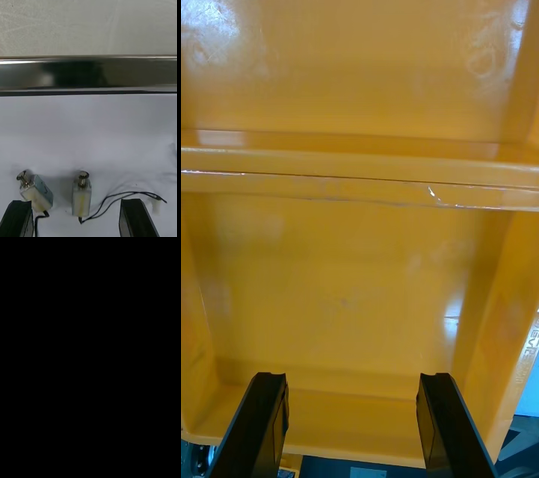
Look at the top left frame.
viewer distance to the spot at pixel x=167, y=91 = 10 centimeters
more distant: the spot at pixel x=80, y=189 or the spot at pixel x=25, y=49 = the spot at pixel x=80, y=189
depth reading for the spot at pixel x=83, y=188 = 12 centimeters
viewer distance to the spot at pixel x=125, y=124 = 11 centimeters
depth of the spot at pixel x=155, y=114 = 11 centimeters
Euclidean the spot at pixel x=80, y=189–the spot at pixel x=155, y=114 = 6 centimeters
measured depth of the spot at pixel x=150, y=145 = 12 centimeters
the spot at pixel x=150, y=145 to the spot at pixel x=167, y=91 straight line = 3 centimeters
